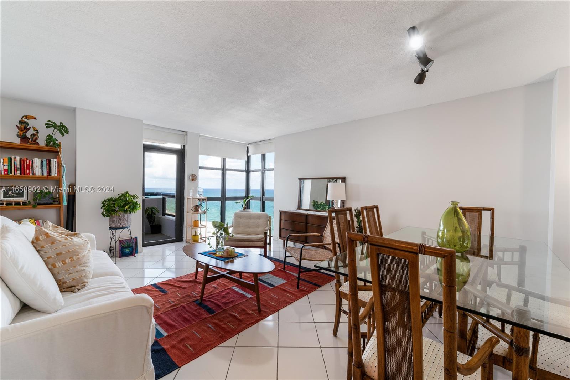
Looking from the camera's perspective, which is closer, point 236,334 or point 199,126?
point 236,334

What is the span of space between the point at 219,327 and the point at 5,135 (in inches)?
168

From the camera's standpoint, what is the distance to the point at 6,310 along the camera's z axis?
1.19 meters

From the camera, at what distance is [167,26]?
6.07ft

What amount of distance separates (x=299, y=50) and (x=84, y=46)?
1.93 metres

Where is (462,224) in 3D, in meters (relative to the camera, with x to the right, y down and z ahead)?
(1.31, 0.26, 1.75)

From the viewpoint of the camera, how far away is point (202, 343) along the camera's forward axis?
200 cm

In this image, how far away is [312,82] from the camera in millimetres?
2801

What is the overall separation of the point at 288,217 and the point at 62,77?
4027mm

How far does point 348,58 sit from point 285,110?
1.70m

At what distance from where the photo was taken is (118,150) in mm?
4359

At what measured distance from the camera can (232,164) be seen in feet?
22.0

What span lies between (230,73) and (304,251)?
2479 mm

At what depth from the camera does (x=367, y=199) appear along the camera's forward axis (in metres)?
4.26

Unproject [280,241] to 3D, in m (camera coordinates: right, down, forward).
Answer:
(-0.11, 1.22, 5.60)

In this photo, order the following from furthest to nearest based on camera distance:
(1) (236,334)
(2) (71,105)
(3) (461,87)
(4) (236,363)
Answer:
(2) (71,105) > (3) (461,87) > (1) (236,334) > (4) (236,363)

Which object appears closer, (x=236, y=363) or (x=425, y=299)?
(x=425, y=299)

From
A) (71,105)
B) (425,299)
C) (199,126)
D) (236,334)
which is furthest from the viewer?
(199,126)

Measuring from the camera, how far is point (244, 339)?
6.79 ft

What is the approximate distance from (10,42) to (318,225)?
14.3 feet

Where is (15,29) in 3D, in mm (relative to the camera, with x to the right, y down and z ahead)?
(-2162, -1286, 1901)

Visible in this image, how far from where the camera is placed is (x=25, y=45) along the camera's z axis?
2115mm
